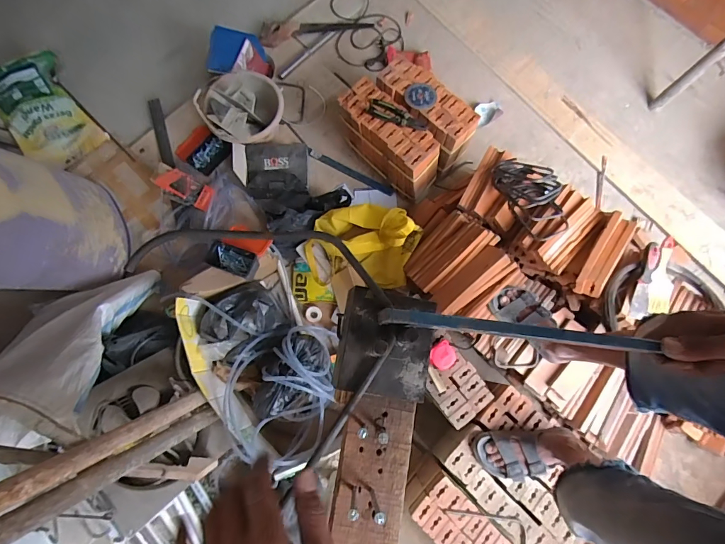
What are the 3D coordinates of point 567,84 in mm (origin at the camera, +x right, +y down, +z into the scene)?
(786, -718, 1509)

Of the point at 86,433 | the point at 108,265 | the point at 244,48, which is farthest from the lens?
the point at 244,48

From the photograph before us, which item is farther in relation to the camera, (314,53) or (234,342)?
(314,53)

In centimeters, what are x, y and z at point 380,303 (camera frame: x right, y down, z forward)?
(1.6, 2.8, 35.8)

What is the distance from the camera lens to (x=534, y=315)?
1058mm

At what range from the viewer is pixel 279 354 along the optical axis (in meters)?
1.07

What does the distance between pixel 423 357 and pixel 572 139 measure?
1.44 m

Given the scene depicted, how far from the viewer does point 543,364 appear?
109.2 centimetres

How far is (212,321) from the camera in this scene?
1.13m

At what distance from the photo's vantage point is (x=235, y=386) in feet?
3.67

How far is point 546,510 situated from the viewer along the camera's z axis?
979 mm

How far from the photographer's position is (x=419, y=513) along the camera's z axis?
3.191ft

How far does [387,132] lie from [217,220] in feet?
2.08

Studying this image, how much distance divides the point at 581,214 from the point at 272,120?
3.333 ft

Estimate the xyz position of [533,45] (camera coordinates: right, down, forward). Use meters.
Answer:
(0.665, -0.883, 1.532)

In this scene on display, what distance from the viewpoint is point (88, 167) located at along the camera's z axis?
4.570ft

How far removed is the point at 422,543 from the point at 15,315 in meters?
1.42

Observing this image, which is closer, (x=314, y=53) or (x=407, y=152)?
(x=407, y=152)

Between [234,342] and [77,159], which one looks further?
[77,159]

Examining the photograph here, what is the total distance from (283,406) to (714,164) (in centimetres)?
173.1

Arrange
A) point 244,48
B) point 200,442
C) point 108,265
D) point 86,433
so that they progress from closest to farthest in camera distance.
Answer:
point 86,433
point 200,442
point 108,265
point 244,48

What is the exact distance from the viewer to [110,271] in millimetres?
1225

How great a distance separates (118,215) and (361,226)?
2.594 ft
